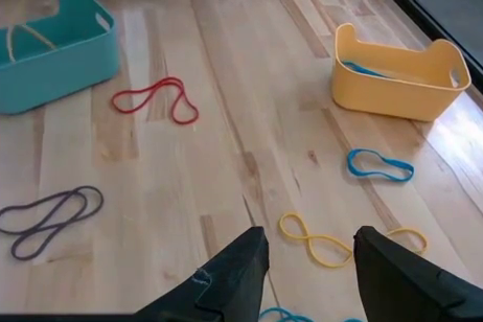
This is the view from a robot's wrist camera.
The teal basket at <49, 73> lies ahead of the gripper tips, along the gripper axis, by 25.7cm.
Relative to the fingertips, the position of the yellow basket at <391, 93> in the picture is higher.
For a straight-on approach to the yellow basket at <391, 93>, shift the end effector 10.8cm right and 1.8cm up.
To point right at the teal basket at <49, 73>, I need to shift 24.5cm left and 4.2cm up.
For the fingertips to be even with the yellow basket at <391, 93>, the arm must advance 29.2cm.
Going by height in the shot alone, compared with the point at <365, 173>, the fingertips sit lower.
